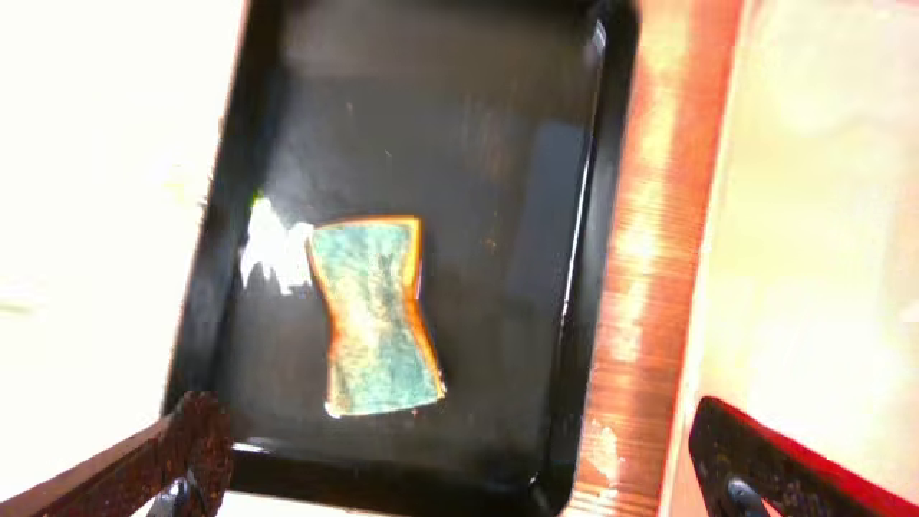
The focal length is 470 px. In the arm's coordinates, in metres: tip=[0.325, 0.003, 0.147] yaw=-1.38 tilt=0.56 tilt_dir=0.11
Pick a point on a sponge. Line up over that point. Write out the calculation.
Sponge: at (376, 316)
Spot straight below the gripper: (445, 351)
Offset right in the image ≈ -0.036 m
Offset up in the image ≈ 0.019 m
Image right, in the arm's axes = (cos(yaw), sin(yaw)) = (cos(-1.38), sin(-1.38)) = (0.190, -0.982)
Image up, in the arm's axes = (-sin(yaw), cos(yaw)) = (0.982, 0.190)
Move = offset right × image right + offset up × image up = -0.036 × (0.190, -0.982) + 0.019 × (0.982, 0.190) = (0.012, 0.039) m
New position = tip + move = (0.325, 0.003) + (0.012, 0.039) = (0.337, 0.042) m
Distance to move = √(0.012² + 0.039²) = 0.041 m
Lined up before moving (within 0.02 m)? 0.041 ≥ 0.02, so no
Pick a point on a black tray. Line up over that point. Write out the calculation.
Black tray: at (430, 117)
Spot straight below the gripper: (445, 351)
Offset right in the image ≈ -0.010 m
Offset up in the image ≈ 0.128 m
Image right, in the arm's axes = (cos(yaw), sin(yaw)) = (cos(-1.38), sin(-1.38)) = (0.190, -0.982)
Image up, in the arm's axes = (-sin(yaw), cos(yaw)) = (0.982, 0.190)
Move = offset right × image right + offset up × image up = -0.010 × (0.190, -0.982) + 0.128 × (0.982, 0.190) = (0.124, 0.034) m
New position = tip + move = (0.325, 0.003) + (0.124, 0.034) = (0.449, 0.037) m
Distance to move = √(0.124² + 0.034²) = 0.129 m
Lined up before moving (within 0.02 m)? 0.129 ≥ 0.02, so no
